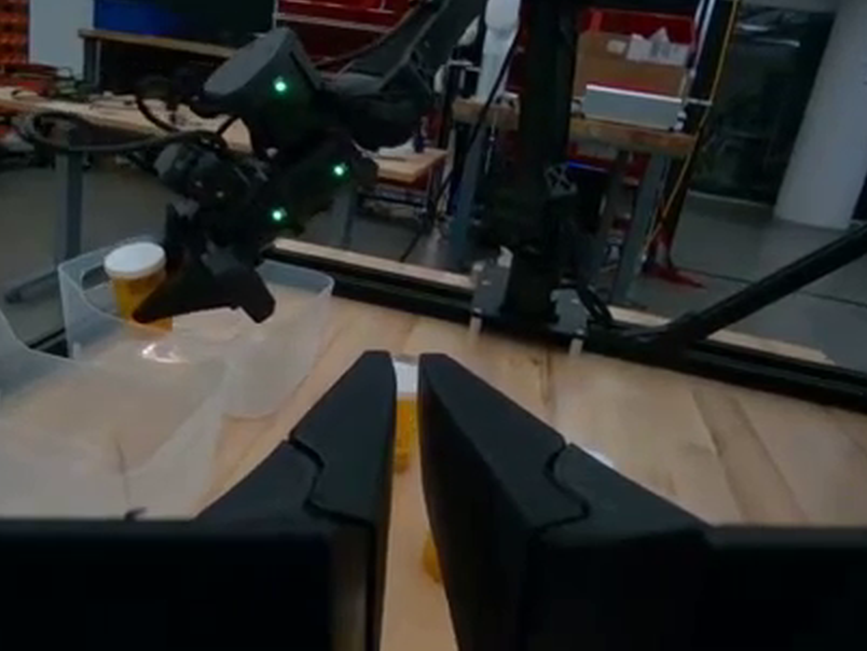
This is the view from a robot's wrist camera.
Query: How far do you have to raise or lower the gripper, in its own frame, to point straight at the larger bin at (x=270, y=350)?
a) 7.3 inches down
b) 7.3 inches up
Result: a) 7.3 inches down
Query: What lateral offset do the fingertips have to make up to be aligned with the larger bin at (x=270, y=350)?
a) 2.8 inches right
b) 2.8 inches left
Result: b) 2.8 inches left
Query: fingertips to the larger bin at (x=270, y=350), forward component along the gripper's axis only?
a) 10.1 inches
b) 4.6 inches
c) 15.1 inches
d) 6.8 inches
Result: c) 15.1 inches
